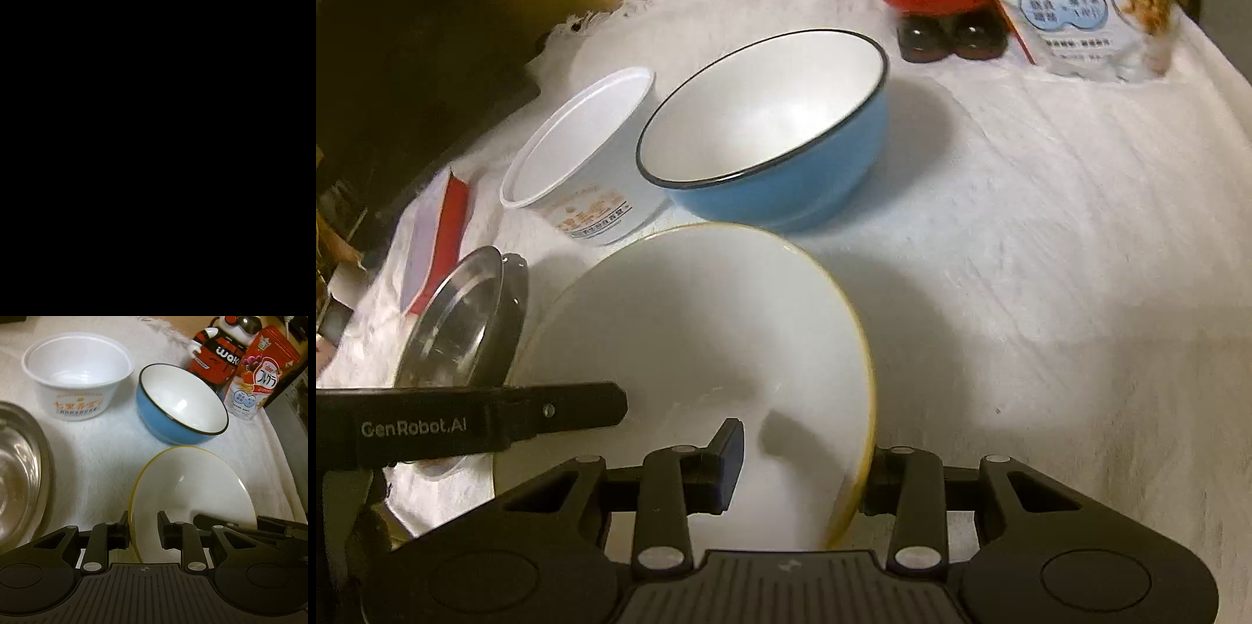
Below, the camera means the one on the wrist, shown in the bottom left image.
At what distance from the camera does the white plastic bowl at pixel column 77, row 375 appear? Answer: 25.5cm
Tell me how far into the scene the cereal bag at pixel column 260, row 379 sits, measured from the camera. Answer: 30.2cm
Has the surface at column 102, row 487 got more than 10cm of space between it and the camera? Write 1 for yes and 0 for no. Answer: 1
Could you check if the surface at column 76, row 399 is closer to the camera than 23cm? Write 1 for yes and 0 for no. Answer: 1
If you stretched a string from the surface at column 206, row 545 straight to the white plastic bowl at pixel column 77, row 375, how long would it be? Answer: 30.8cm
